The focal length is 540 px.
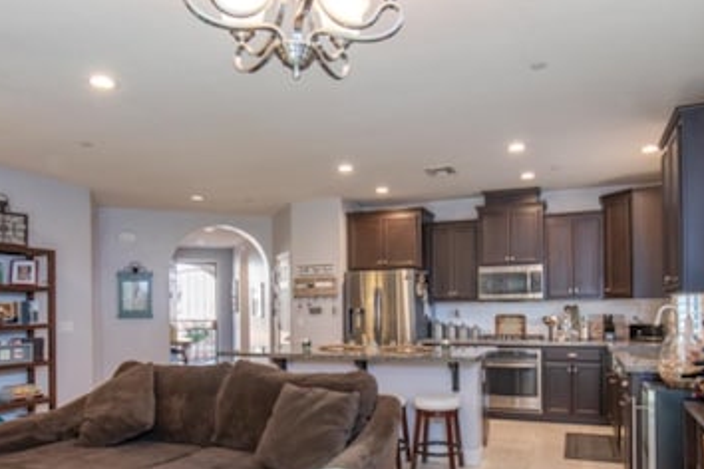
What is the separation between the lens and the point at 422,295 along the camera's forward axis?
254 inches

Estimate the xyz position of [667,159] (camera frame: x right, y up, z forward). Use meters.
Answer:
(2.17, 0.49, 3.67)

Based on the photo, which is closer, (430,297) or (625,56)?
(625,56)

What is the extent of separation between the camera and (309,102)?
377 centimetres

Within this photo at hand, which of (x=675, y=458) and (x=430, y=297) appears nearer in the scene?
(x=675, y=458)

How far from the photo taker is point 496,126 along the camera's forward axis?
4211mm

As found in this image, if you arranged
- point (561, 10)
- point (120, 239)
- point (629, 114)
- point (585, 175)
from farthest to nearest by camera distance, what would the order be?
point (120, 239), point (585, 175), point (629, 114), point (561, 10)

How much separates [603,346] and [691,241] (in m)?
2.70

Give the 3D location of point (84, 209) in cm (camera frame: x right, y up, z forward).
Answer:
(-297, 23, 622)

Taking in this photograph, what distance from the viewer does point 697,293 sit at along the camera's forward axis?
10.3ft

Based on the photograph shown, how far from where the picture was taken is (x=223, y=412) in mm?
3092

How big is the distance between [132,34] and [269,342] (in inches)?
289

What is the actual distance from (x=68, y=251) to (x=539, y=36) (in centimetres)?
524

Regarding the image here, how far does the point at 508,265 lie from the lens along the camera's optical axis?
6271 millimetres

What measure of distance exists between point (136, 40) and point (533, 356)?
15.9 feet

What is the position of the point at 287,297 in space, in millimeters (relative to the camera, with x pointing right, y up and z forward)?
(-856, -889, 7237)

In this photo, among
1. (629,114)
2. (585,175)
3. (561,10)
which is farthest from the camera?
(585,175)

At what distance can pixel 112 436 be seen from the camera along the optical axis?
121 inches

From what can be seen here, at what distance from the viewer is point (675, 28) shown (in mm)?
2764

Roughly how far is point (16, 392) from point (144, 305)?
2.42m

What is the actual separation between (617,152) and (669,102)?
1216 mm

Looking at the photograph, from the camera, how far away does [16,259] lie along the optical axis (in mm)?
5432

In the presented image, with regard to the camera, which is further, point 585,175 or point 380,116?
point 585,175
